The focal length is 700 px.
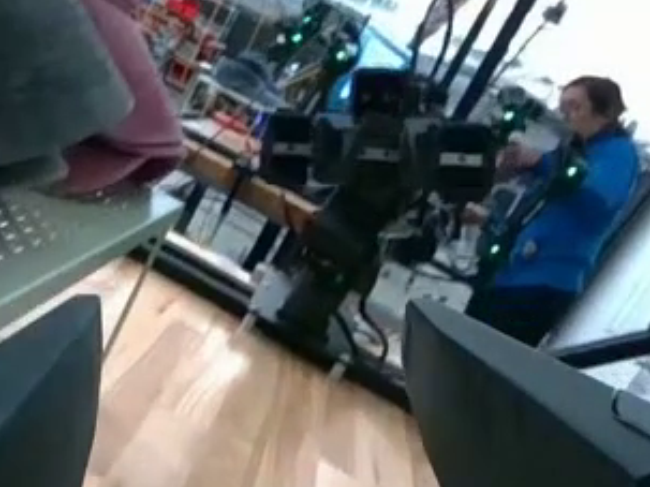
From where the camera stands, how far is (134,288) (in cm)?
60.9

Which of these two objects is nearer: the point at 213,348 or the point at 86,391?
the point at 86,391

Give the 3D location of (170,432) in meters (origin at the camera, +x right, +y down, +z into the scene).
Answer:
(-0.100, 0.122, 0.444)

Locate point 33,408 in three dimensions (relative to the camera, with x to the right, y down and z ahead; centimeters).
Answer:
(-3.0, 1.7, 6.9)

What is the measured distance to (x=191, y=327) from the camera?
604mm

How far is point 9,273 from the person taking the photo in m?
0.200

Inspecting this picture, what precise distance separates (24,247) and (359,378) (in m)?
0.522

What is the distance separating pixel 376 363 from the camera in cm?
73.4

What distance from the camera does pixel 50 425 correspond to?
0.075 metres

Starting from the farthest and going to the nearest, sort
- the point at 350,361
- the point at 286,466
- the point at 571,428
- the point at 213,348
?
1. the point at 350,361
2. the point at 213,348
3. the point at 286,466
4. the point at 571,428

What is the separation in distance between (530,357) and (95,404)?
0.192 ft

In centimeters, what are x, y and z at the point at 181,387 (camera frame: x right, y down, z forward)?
(-10.5, 10.5, 50.1)

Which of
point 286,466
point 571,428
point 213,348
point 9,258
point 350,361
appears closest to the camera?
point 571,428

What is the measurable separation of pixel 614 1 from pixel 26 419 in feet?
14.356

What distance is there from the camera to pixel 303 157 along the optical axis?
0.612 metres

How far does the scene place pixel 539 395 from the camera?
0.253 feet

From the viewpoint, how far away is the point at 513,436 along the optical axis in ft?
0.262

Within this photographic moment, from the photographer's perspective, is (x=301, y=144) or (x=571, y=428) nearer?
(x=571, y=428)

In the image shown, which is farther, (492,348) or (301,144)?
(301,144)

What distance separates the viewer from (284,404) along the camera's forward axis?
56.8 cm

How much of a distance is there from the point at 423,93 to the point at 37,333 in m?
0.546

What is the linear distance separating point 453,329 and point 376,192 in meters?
0.640
